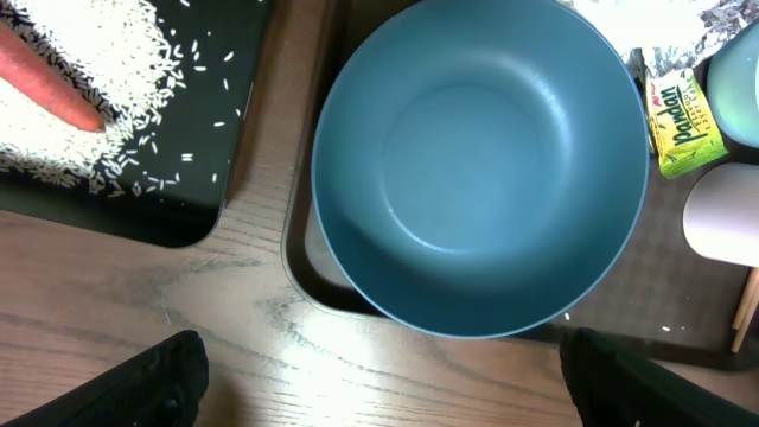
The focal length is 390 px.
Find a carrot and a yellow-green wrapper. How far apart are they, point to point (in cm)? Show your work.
Carrot: at (27, 71), depth ≈ 20.8 cm
Yellow-green wrapper: at (686, 135), depth ≈ 26.6 cm
Gap across the image ≈ 40.6 cm
Depth gap = 26.6 − 20.8 = 5.8 cm
Total distance = √(gap across the image² + depth gap²) = √(40.6² + 5.8²) = 41.0 cm
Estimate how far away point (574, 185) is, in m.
0.266
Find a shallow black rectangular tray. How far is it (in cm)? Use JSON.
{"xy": [670, 290], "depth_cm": 30.6}
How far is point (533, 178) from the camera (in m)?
0.273
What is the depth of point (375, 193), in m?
0.259
